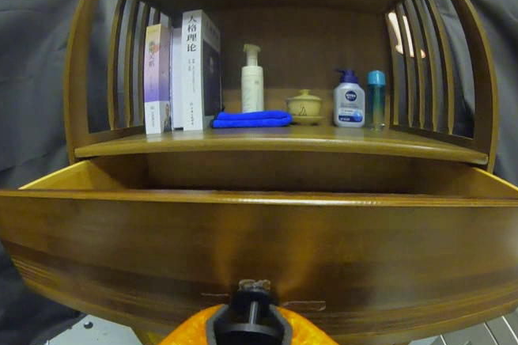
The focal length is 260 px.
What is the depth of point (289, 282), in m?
0.14
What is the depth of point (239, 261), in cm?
14.3
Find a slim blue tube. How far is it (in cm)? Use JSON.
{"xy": [376, 99], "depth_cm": 43.3}
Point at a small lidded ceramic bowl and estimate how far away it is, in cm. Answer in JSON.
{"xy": [304, 105], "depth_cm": 45.4}
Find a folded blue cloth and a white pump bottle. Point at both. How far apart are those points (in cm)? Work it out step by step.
Folded blue cloth: pixel (252, 120), depth ≈ 41.4 cm
White pump bottle: pixel (252, 79), depth ≈ 43.7 cm
Difference in the image plane ≈ 11.1 cm
Depth difference = 43.7 - 41.4 = 2.3 cm
Total distance = √(difference in the image plane² + depth difference²) = √(11.1² + 2.3²) = 11.3 cm
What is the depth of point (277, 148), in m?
0.26
